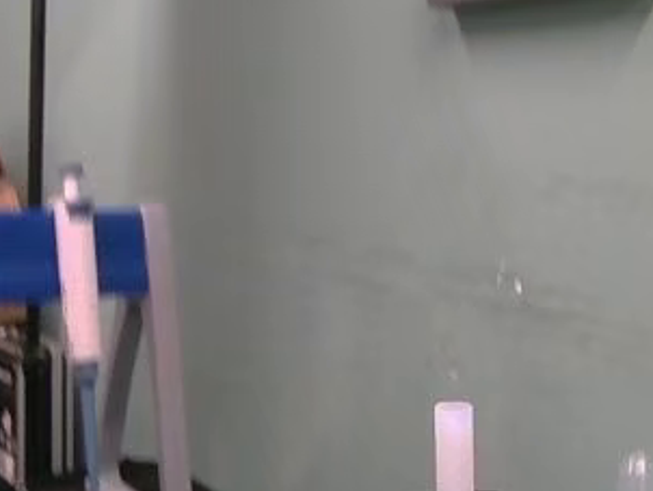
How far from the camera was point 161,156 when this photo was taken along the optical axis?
145.6 centimetres

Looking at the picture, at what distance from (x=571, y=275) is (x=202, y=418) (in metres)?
0.768

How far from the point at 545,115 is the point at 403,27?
0.235m

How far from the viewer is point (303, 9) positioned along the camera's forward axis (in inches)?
44.21

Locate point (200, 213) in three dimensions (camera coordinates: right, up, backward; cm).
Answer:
(-19.7, 5.2, -136.5)

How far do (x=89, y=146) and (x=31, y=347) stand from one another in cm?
55.7

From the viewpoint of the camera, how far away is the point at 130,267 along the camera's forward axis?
68.8 cm

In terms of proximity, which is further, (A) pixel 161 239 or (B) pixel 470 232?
(B) pixel 470 232

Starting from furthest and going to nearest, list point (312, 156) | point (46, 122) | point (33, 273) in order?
1. point (46, 122)
2. point (312, 156)
3. point (33, 273)

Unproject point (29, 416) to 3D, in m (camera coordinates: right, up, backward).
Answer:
(-0.408, -0.235, -1.220)

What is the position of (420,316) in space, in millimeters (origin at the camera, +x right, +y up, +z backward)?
(109, -81, -973)

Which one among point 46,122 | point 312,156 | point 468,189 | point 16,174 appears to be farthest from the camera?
point 16,174

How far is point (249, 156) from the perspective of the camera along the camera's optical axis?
1.242 meters

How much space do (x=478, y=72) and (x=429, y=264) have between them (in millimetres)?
222

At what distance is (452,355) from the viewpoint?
3.066 feet

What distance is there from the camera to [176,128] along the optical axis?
1410 millimetres

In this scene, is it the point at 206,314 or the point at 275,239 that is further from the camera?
the point at 206,314

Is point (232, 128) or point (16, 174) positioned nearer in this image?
point (232, 128)

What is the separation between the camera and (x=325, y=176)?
3.617 ft

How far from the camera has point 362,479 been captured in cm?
107.1

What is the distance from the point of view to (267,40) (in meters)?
1.191

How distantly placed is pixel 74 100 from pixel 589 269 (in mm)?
1249

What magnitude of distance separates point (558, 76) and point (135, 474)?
562mm
